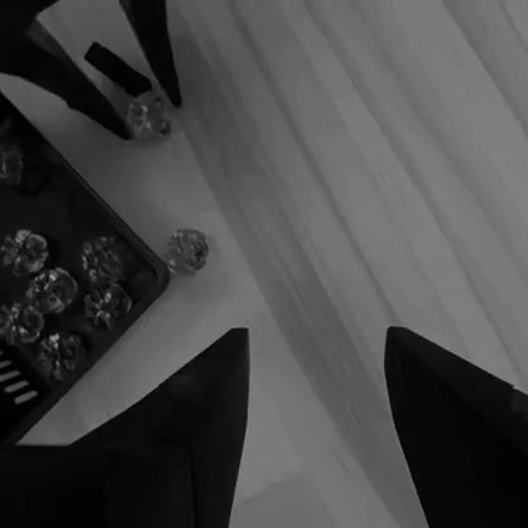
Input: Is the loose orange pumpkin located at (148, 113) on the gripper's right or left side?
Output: Left
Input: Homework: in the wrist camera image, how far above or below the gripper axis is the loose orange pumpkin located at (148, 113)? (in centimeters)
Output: 4.5 cm up
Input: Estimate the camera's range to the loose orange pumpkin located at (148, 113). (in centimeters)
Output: Around 24.0 cm
